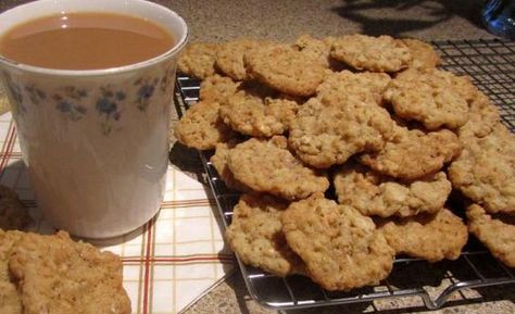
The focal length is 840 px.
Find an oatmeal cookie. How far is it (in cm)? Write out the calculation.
Position in the image: (389, 192)
Edges: (335, 187), (447, 198)
Size in pixels = sqrt((447 - 335)^2 + (198 - 187)^2) = 113 px
Physical size ≈ 6.2 cm
Distance from the camera = focal length * physical size / size in pixels = 840 * 6.2 / 113 = 46.1 cm
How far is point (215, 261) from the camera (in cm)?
46.3
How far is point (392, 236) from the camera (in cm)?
45.4
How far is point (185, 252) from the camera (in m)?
0.467
